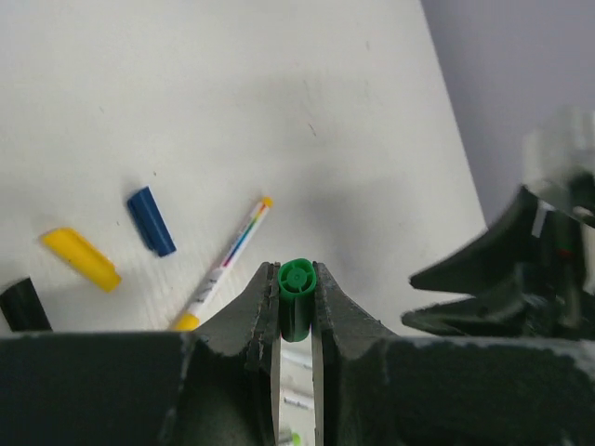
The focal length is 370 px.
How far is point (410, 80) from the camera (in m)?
0.447
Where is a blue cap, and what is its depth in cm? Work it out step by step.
Location: (141, 204)
Opposite edges: (136, 192), (164, 256)
Size in the image = sqrt((164 - 136)^2 + (256 - 192)^2) = 70 px
Real size ≈ 4.0 cm
Distance from the camera = focal length * real size / size in the image = 370 * 4.0 / 70 = 21.1 cm
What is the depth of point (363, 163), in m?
0.360
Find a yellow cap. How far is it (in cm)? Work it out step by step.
Location: (62, 241)
Opposite edges: (51, 231), (118, 283)
Size in the image = sqrt((118 - 51)^2 + (283 - 231)^2) = 85 px
Real size ≈ 4.1 cm
Distance from the camera = focal length * real size / size in the image = 370 * 4.1 / 85 = 17.8 cm
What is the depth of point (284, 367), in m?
0.263
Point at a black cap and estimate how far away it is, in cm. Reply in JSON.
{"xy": [21, 307], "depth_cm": 16.6}
